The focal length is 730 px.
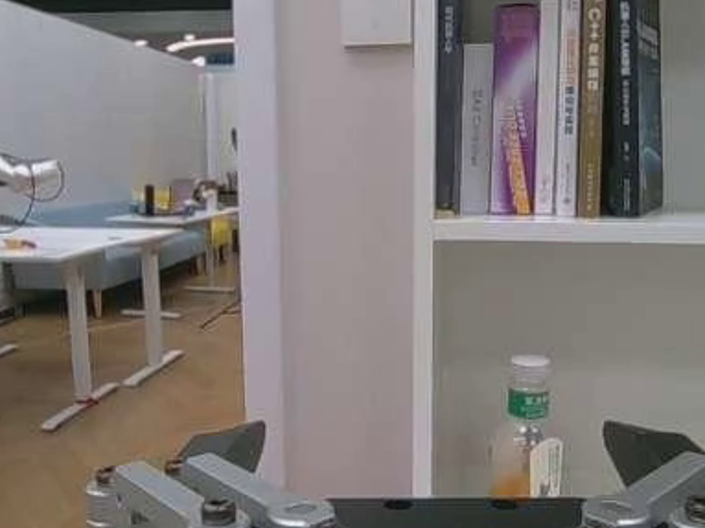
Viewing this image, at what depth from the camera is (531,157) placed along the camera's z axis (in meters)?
0.702

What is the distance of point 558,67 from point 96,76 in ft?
18.902

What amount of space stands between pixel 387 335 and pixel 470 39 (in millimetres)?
386

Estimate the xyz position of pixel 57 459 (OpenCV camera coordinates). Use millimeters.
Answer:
(-1096, 730, 2758)

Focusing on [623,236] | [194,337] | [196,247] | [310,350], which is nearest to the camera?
[623,236]

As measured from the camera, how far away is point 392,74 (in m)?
0.886

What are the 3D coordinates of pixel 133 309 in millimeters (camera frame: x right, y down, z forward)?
(-1453, 307, 4912)

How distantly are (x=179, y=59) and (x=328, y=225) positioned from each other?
5937 millimetres

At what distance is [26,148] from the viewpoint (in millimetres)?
4043

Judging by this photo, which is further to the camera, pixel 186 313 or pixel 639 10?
pixel 186 313

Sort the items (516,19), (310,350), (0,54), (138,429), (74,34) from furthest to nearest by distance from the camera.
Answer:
(74,34)
(0,54)
(138,429)
(310,350)
(516,19)

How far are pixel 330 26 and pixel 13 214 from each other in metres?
4.359

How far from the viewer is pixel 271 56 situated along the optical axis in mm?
900

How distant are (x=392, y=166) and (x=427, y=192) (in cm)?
25.6

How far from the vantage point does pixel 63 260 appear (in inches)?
108.74

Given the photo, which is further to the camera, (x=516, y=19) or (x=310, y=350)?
(x=310, y=350)

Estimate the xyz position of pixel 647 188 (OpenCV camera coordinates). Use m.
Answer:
(0.300, -0.077, 0.718)

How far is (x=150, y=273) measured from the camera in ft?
12.439

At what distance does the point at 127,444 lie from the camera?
9.262ft

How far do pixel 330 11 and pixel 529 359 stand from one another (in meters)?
0.487

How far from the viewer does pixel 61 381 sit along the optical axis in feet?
12.048

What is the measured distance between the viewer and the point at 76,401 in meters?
3.303

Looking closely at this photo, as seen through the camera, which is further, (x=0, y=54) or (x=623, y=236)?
(x=0, y=54)
